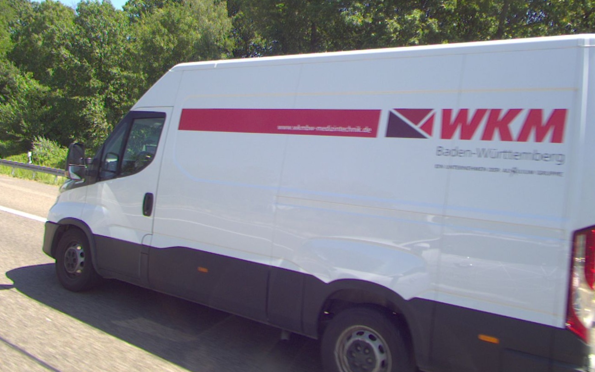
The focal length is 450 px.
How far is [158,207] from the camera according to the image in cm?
443

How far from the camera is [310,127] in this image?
12.1 ft

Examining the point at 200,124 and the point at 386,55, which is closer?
the point at 386,55

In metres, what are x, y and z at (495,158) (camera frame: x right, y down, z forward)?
(1.28, -0.17, 2.89)

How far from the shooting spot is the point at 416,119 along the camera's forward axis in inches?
127

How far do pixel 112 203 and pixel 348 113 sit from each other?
2726 mm

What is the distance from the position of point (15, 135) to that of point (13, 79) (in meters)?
16.9

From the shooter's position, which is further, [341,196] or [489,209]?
[341,196]

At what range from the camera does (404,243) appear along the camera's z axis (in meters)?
3.13

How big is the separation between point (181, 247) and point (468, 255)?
2.56 metres

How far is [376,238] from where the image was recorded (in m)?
3.23

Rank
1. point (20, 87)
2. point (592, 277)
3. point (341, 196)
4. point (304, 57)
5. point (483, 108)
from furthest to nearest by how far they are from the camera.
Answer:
1. point (20, 87)
2. point (304, 57)
3. point (341, 196)
4. point (483, 108)
5. point (592, 277)

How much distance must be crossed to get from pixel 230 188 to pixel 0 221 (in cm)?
746

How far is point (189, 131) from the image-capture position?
14.3 feet

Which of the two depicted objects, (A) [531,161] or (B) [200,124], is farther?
(B) [200,124]

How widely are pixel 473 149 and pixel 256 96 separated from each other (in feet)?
6.35

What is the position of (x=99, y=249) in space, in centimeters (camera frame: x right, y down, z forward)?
(-208, 64, 484)

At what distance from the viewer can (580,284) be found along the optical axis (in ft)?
8.33

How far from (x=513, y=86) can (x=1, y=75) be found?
67.5m

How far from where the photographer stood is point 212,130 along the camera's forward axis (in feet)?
13.3

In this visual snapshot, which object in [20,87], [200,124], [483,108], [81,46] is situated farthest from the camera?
[20,87]

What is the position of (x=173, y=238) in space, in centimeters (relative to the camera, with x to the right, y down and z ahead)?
(-116, 48, 430)

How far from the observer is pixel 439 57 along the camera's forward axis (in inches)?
127
